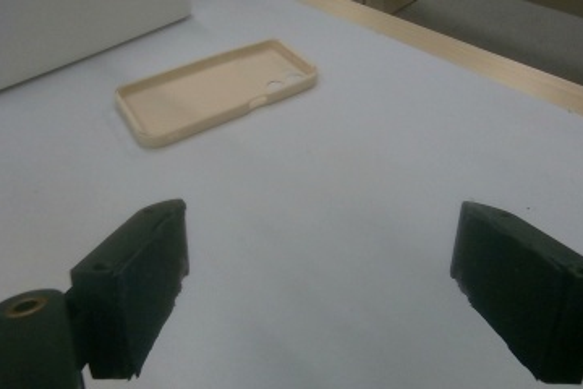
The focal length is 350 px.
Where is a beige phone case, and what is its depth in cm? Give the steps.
Position in the image: (212, 91)
Endpoints: (127, 121), (306, 61)
Size in the image = sqrt((306 - 127)^2 + (121 - 61)^2) = 189 px
Real size ≈ 17.2 cm
Distance = focal length * real size / size in the image = 350 * 17.2 / 189 = 31.9 cm
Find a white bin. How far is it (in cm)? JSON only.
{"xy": [42, 38], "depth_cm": 30.2}
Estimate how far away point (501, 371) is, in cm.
17.5
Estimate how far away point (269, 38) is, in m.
0.380
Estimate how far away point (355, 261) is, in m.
0.213
